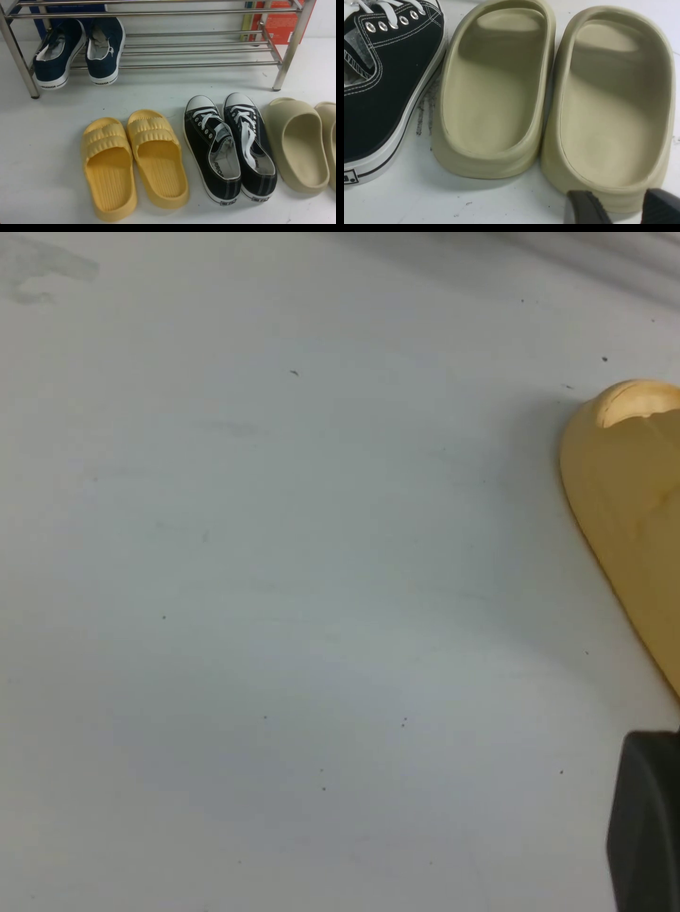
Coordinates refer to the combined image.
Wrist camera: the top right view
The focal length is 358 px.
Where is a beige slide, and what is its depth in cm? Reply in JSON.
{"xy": [613, 102], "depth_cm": 35.5}
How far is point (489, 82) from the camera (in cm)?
37.7
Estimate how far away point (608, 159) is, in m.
0.317
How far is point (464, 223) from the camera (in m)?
0.310
